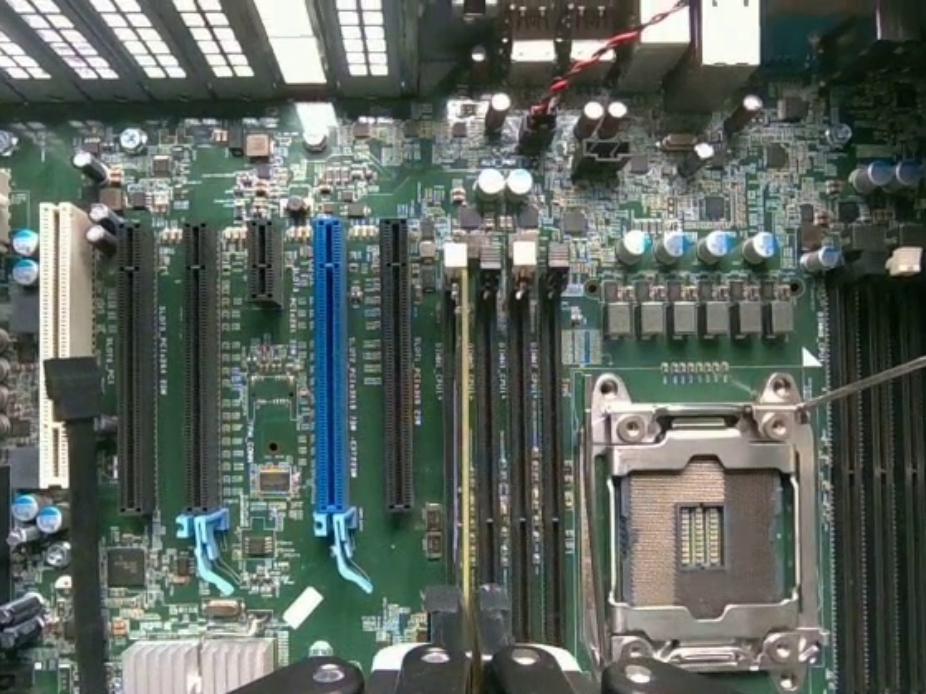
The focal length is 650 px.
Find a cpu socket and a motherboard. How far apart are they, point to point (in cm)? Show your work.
Cpu socket: pixel (703, 504), depth ≈ 20.8 cm
Motherboard: pixel (416, 351), depth ≈ 21.2 cm
Difference across the image ≈ 10.4 cm
Depth difference = 21.2 − 20.8 = 0.4 cm
Total distance = √(difference across the image² + depth difference²) = √(10.4² + 0.4²) = 10.4 cm
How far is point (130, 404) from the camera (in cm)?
20.5
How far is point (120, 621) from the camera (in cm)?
20.8
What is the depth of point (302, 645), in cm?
20.9
